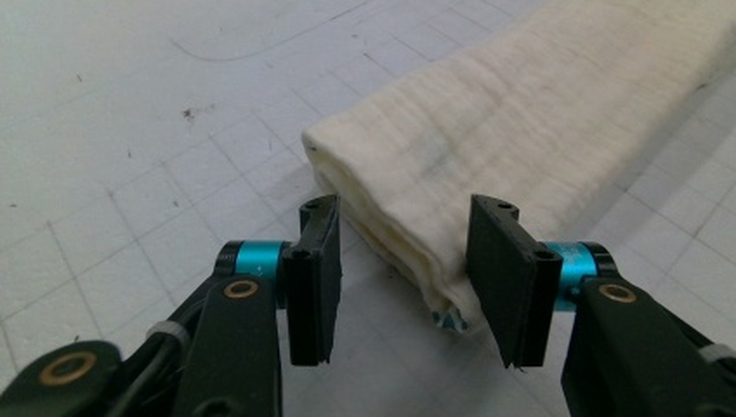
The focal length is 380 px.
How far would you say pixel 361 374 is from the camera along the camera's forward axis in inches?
3.89

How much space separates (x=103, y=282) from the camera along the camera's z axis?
11.2 centimetres

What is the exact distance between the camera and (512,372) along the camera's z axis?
0.327 ft

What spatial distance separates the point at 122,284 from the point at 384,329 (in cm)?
7.9

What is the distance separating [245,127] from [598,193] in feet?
0.417

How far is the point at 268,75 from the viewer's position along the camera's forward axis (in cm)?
16.3

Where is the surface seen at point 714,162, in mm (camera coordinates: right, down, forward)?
(130, -17, 141)

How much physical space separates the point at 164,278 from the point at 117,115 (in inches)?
3.12

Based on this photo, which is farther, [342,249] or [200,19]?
[200,19]

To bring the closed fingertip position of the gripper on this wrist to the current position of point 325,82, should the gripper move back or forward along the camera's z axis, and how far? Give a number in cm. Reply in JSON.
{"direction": "forward", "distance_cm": 4.8}

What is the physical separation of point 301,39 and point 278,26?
0.016 meters

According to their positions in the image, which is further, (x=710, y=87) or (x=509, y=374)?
(x=710, y=87)

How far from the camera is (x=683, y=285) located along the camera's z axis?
114 mm

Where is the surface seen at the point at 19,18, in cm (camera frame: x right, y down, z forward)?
(-17.2, -9.4, 18.6)

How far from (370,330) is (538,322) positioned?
5.0cm

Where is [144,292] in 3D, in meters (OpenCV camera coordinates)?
(-0.066, 0.025, 0.110)

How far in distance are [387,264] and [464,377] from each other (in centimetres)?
3.7

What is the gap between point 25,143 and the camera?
0.141m

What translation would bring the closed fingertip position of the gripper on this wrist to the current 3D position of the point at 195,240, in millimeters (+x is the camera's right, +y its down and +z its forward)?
(-65, 3, 6)

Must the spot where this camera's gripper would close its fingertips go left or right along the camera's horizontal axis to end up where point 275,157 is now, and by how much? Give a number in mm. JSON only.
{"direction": "left", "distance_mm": 44}

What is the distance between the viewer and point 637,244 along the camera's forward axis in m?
0.121

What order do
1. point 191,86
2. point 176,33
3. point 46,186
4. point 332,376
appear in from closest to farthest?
point 332,376 → point 46,186 → point 191,86 → point 176,33

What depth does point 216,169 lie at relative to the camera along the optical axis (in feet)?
0.444

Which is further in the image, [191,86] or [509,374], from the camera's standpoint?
[191,86]

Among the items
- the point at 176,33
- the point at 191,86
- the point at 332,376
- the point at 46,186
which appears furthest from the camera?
the point at 176,33

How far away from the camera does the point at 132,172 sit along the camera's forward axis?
0.440ft

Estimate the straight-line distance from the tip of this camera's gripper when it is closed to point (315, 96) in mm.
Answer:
76
